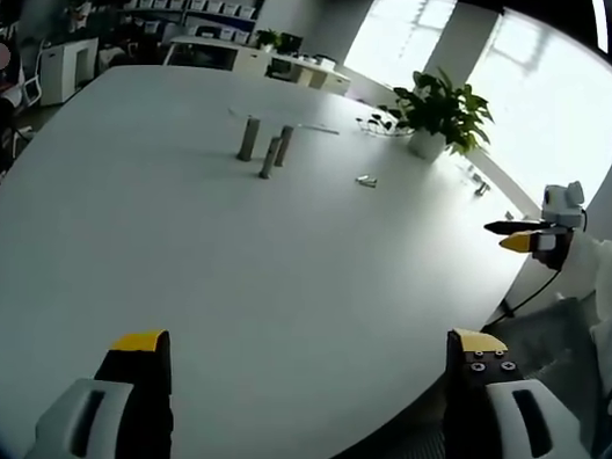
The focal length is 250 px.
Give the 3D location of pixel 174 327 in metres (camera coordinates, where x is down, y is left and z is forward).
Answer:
(0.077, 0.103, 0.162)

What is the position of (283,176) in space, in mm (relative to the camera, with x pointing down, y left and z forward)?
(-81, 35, 371)

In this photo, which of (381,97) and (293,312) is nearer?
(293,312)

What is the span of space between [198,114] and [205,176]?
238mm

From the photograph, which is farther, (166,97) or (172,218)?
(166,97)

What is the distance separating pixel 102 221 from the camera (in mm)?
193

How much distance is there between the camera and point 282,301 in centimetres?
21.8

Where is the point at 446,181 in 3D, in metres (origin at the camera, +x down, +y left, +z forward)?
(-0.171, -0.503, 0.762)

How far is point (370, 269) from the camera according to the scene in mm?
292

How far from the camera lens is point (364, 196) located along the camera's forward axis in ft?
1.381

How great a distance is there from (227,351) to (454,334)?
15.7cm

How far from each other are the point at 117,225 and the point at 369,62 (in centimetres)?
410.6

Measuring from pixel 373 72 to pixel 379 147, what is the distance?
10.858 ft

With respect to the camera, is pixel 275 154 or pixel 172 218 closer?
pixel 172 218

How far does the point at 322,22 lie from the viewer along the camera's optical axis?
383.8 centimetres

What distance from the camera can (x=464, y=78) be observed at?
1862 mm

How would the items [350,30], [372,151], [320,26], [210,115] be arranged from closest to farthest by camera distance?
[210,115] < [372,151] < [350,30] < [320,26]

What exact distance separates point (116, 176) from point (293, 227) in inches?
9.63

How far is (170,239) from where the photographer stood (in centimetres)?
21.8

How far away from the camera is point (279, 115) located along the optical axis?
1.923 feet

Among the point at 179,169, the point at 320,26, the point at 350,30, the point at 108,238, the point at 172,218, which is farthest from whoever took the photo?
the point at 320,26

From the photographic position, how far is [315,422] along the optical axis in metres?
0.146

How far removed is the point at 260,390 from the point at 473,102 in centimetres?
97.9
